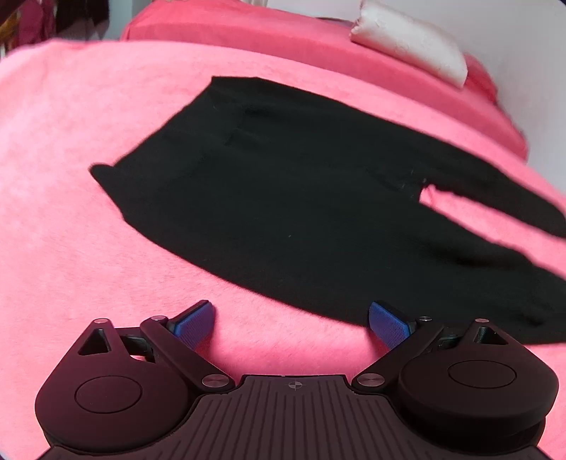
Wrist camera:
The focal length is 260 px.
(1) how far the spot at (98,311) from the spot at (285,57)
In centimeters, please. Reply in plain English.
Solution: They're about 88.6 centimetres apart.
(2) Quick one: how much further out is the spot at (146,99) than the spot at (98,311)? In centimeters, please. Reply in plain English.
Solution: Around 14.7 centimetres, I think.
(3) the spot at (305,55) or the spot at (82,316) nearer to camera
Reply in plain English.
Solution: The closer one is the spot at (82,316).
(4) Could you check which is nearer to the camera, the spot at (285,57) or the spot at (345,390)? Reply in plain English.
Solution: The spot at (345,390) is nearer the lens.
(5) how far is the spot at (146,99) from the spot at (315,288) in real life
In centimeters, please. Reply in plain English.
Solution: About 31.9 centimetres.
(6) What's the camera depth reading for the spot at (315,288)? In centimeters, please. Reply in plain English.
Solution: Roughly 16.7 centimetres.
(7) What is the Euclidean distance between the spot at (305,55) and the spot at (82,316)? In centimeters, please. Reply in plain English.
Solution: Estimated: 89.8 centimetres.
